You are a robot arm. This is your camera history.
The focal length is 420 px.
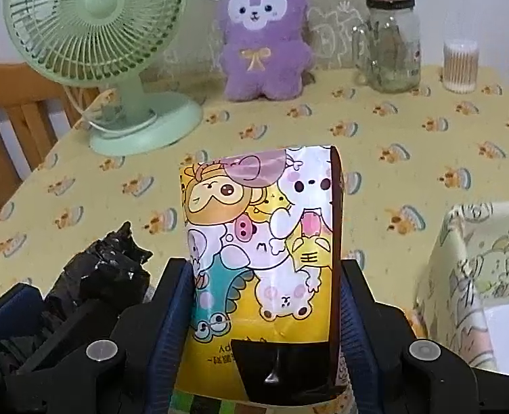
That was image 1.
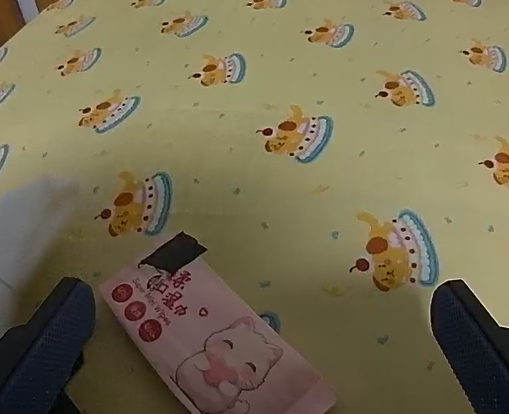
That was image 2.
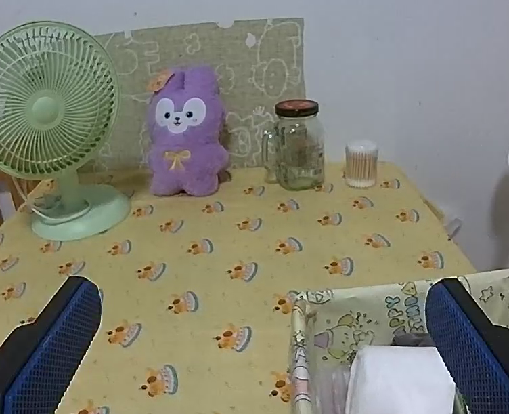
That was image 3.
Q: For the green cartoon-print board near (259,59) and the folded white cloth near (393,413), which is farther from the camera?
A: the green cartoon-print board
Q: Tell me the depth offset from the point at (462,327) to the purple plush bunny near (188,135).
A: 57.4 cm
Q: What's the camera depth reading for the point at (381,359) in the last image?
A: 25.1 cm
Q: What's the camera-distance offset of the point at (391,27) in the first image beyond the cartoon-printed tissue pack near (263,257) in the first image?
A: 40.0 cm
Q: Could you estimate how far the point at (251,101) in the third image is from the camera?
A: 74.0 cm
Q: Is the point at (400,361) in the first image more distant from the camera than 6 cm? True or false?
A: true
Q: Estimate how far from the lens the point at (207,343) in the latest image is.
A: 39.5 cm
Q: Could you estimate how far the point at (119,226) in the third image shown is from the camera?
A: 61.6 cm
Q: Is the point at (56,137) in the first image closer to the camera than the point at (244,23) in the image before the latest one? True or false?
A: false
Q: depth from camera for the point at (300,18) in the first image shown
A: 55.7 cm
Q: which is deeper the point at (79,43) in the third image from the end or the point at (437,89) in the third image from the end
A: the point at (437,89) in the third image from the end
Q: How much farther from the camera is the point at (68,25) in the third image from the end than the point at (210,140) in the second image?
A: 17.0 cm
